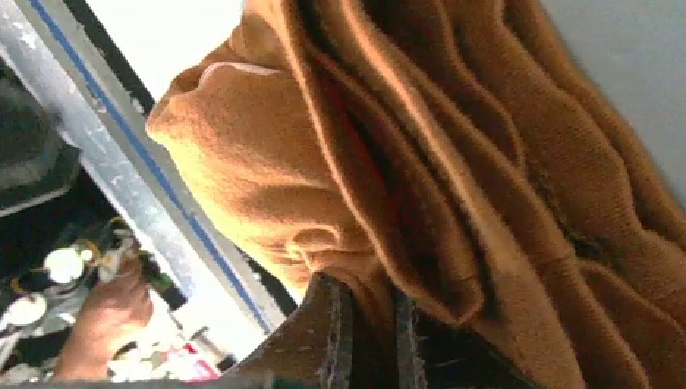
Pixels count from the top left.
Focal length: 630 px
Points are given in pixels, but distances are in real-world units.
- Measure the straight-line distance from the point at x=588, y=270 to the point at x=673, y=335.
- The distance of the point at x=588, y=270 from the point at x=673, y=335 is about 0.5 in.
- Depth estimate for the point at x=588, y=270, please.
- Looking through the camera, the point at x=588, y=270 is about 3.2 in away.
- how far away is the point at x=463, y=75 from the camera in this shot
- The distance between the lens and the point at x=463, y=75 is 3.2 in.
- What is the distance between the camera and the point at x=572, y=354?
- Seen from the camera, the point at x=572, y=354 lies at a depth of 3.1 in.
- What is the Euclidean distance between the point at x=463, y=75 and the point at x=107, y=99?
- Straight-line distance, the point at x=463, y=75 to the point at x=107, y=99: 12.0 in.
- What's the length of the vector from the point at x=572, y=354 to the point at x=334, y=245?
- The point at x=334, y=245 lies at a distance from the point at x=572, y=354 of about 2.1 in.
